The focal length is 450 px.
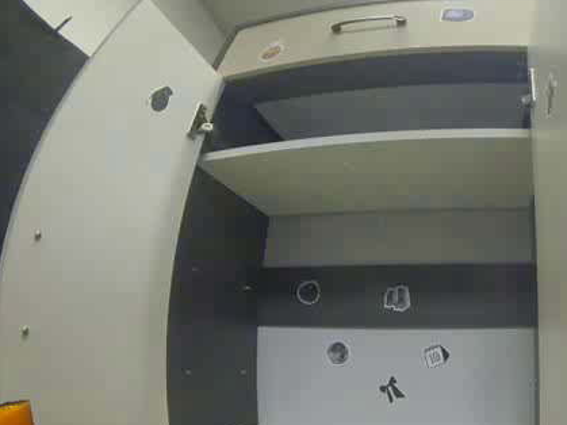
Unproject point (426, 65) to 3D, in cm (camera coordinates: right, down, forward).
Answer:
(18.6, -25.5, 60.0)

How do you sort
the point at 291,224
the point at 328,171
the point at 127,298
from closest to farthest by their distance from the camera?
1. the point at 127,298
2. the point at 328,171
3. the point at 291,224

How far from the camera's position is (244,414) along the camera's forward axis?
69.1 cm

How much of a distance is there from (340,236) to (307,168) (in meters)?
0.200

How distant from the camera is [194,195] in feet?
2.137

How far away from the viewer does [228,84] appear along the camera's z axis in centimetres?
69.4

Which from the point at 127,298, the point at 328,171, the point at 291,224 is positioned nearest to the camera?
the point at 127,298

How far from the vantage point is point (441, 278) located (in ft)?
2.241

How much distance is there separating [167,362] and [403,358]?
385mm

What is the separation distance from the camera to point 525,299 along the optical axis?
23.87 inches

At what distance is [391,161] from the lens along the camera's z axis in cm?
60.5

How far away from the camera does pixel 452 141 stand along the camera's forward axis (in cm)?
52.7

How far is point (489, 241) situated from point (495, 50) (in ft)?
1.203

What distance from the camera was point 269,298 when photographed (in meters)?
0.807

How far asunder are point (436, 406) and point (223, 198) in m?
0.522

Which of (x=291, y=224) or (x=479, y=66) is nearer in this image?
(x=479, y=66)

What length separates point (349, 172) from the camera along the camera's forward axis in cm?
65.6

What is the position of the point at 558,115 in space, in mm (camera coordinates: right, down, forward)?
(207, -100, 294)

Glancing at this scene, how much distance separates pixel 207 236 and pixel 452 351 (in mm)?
448

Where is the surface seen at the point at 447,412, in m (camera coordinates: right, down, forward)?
(0.242, 0.362, 0.588)

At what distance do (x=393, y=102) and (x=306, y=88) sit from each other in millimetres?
148

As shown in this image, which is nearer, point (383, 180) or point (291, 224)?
point (383, 180)
